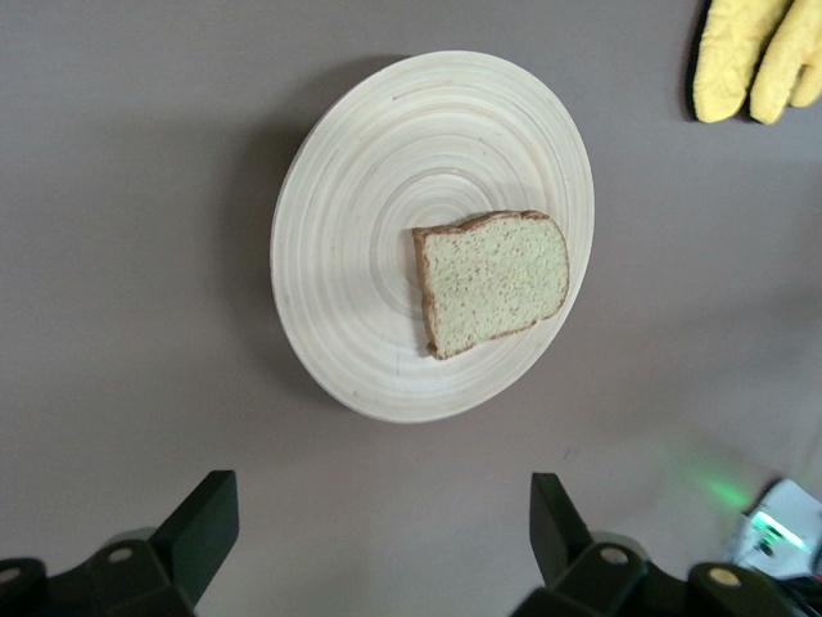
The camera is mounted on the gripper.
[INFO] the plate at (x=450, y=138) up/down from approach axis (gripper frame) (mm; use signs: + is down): -180
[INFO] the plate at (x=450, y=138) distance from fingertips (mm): 306
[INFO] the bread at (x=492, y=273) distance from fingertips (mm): 301
